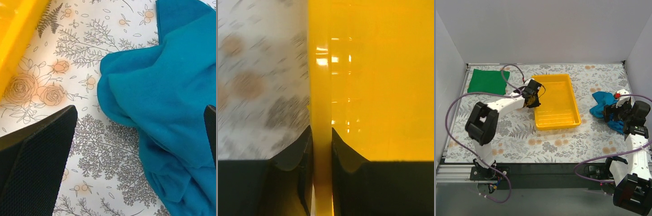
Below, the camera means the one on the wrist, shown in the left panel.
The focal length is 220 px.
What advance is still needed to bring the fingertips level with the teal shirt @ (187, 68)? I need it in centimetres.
6
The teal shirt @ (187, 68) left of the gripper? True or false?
false
